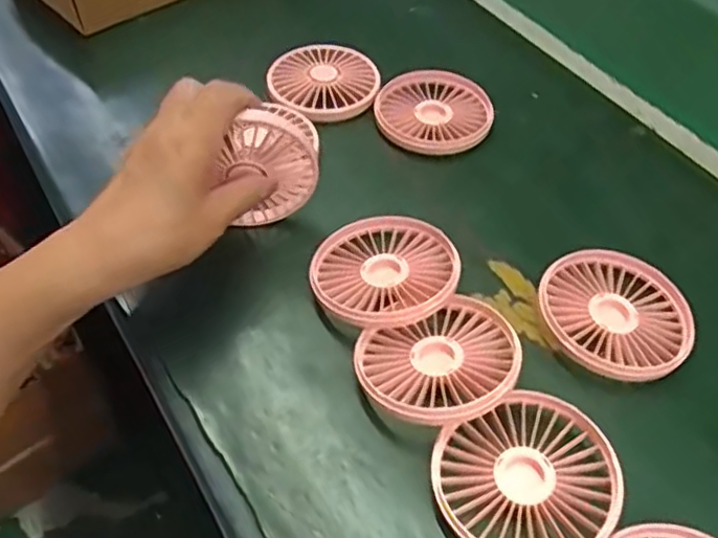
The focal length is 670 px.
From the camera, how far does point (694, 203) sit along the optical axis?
1.522 feet

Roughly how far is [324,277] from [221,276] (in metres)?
0.072

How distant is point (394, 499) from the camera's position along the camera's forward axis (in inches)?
13.10

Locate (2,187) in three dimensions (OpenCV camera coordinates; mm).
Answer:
(-571, -130, 1082)

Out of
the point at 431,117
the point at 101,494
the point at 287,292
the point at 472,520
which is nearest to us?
the point at 472,520

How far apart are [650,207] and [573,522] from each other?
0.769 feet

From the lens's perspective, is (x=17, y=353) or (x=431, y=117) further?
(x=431, y=117)

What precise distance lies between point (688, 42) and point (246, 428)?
1231mm

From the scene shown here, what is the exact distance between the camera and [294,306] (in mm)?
410

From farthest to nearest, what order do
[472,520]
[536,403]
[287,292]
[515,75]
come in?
[515,75], [287,292], [536,403], [472,520]

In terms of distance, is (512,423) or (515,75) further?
(515,75)

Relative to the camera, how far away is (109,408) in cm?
98.9

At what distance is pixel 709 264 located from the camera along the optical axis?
0.433m

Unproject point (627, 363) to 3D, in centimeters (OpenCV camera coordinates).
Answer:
(14.8, 5.2, 37.3)

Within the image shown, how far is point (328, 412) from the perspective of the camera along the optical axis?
36.2cm

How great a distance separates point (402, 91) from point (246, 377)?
0.275m

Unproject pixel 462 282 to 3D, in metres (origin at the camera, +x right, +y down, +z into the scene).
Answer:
(0.062, 0.008, 0.405)

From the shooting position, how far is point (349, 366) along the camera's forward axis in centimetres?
37.9

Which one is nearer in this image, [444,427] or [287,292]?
[444,427]

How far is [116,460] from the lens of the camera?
1014mm

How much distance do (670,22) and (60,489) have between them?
4.265ft

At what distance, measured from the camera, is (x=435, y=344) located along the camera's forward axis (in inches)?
14.85

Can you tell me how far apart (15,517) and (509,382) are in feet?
2.994
